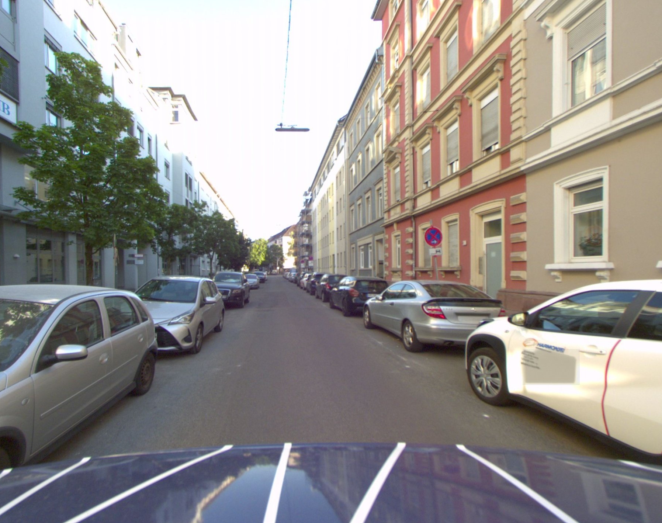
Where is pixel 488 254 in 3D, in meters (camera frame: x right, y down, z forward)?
(5.14, -0.22, 12.04)

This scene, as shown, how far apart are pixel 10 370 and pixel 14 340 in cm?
24

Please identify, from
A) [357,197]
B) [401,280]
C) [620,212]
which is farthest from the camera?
[357,197]

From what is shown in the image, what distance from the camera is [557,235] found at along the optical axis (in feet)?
29.2

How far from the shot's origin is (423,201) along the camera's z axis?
1611 centimetres

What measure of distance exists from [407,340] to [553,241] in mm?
5013

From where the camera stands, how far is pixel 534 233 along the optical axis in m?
9.65

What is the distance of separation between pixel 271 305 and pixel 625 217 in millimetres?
13268

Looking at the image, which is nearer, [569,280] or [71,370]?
[71,370]

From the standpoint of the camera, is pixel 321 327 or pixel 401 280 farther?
pixel 401 280

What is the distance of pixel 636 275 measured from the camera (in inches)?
283

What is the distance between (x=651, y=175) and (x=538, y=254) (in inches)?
116

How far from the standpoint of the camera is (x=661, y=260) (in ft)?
22.2

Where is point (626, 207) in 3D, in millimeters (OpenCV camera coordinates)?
(5627, -1032, 7386)

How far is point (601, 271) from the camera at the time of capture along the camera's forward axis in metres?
7.64

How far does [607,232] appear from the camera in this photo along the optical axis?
773 centimetres

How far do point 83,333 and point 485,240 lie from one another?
11.9m

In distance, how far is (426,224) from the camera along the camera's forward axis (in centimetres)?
1596

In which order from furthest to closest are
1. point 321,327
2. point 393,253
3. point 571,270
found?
point 393,253, point 321,327, point 571,270

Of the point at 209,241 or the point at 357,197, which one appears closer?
the point at 357,197

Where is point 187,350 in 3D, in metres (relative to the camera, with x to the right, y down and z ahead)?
(-2.68, 1.64, 5.82)

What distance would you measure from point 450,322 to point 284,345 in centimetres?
357

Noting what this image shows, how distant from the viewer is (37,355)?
7.64ft
